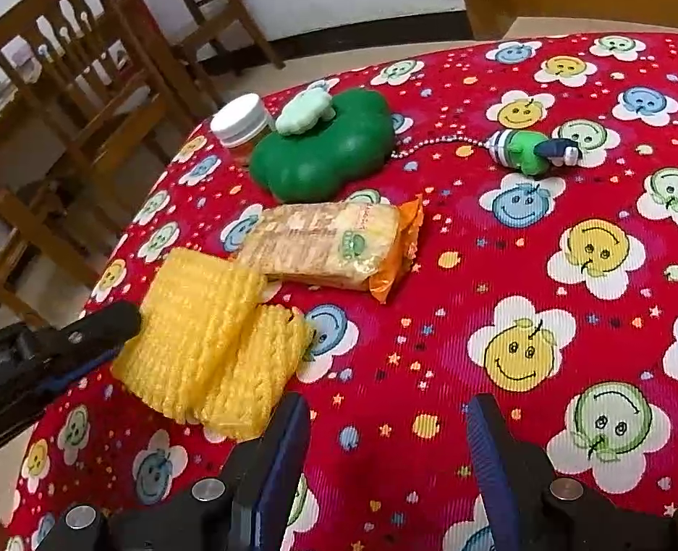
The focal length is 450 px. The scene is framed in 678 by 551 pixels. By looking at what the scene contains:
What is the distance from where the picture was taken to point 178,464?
18.3 centimetres

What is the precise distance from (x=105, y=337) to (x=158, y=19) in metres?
2.520

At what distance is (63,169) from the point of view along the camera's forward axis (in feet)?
3.721

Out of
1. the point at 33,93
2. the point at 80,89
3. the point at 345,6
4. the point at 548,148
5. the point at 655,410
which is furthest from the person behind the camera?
the point at 345,6

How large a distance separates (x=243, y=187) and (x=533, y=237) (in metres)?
0.198

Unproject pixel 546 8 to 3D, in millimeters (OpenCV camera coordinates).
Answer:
(735, -1005, 1307)

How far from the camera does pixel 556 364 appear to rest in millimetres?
137

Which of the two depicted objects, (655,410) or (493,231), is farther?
(493,231)

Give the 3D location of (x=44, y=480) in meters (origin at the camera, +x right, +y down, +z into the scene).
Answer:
(-0.195, 0.127, 0.219)

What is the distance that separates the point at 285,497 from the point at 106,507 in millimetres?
168

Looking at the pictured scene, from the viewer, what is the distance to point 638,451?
106mm

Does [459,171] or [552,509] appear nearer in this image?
[552,509]

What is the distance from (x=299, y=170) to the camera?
24.1cm

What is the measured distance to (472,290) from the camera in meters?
0.170

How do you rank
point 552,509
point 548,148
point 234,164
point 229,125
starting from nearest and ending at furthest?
point 552,509 < point 548,148 < point 229,125 < point 234,164

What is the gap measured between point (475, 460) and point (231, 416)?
0.105m

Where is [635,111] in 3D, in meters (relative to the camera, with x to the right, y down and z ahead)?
(0.155, -0.090, 0.187)

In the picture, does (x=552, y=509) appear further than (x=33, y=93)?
No

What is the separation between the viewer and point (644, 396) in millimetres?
115

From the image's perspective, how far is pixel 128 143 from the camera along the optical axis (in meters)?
1.145

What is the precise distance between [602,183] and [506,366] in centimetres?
9.7

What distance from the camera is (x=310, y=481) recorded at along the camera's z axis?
0.497 ft

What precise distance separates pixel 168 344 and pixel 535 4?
5.688 feet
